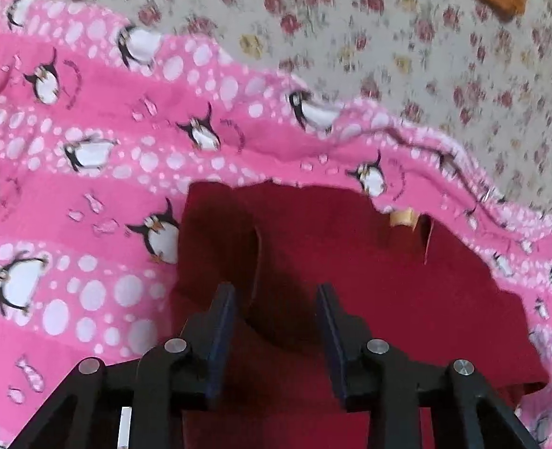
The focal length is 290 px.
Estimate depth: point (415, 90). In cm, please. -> 29.6 centimeters
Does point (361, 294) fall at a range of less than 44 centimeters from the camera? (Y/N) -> Y
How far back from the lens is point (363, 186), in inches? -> 12.5 inches
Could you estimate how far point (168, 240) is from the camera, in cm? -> 21.1 centimeters
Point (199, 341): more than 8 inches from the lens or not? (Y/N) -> N
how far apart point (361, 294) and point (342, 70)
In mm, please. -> 229 millimeters
